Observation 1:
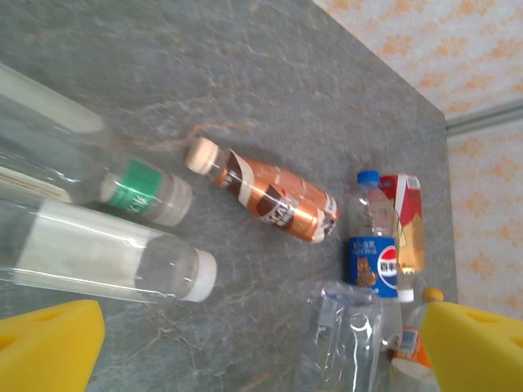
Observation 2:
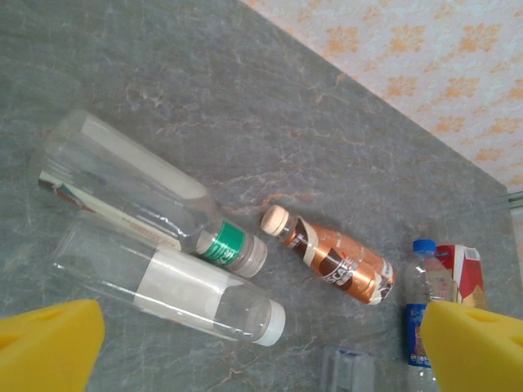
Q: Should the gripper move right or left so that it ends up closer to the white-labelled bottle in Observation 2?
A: left
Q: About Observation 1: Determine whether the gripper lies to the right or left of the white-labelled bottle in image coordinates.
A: right
